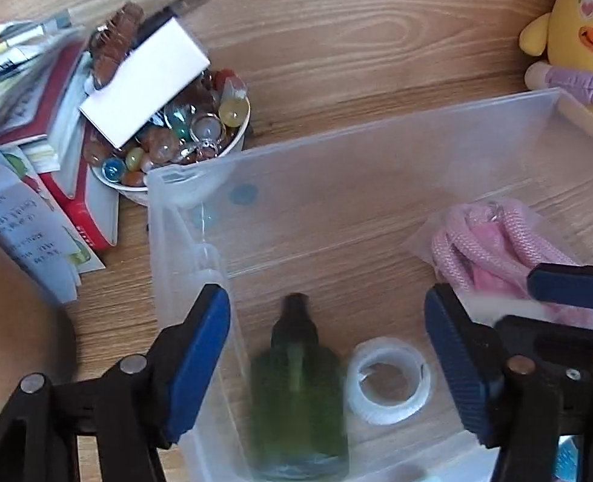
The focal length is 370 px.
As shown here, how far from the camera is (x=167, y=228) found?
0.148 meters

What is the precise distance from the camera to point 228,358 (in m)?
0.186

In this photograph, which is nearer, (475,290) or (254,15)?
(475,290)

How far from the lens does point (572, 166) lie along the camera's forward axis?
20.1 cm

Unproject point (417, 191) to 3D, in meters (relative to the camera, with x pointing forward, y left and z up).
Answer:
(0.225, -0.076, 0.030)

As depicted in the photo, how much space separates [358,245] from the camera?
0.719ft

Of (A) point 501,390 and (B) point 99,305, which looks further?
(B) point 99,305

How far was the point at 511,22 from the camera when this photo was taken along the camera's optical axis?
0.889 ft

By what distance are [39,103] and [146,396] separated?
0.146m

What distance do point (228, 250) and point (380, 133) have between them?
0.354 ft

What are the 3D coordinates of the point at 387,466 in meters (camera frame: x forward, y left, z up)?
(0.149, -0.040, -0.108)

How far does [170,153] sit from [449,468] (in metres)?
0.215

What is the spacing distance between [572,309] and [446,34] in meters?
0.252

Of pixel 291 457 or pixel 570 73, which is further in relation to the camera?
pixel 570 73

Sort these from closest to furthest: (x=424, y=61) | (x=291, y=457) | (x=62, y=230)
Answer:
(x=291, y=457)
(x=62, y=230)
(x=424, y=61)

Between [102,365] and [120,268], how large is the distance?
0.215 feet

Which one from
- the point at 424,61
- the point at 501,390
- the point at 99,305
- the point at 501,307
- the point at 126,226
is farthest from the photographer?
the point at 424,61

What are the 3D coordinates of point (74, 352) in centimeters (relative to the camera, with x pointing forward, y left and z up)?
(18.4, 13.1, -6.9)

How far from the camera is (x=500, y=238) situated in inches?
7.18

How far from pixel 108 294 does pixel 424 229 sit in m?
0.197

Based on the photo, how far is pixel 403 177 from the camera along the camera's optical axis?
0.207 metres

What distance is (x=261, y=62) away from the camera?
255mm

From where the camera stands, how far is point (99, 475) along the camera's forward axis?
0.491ft
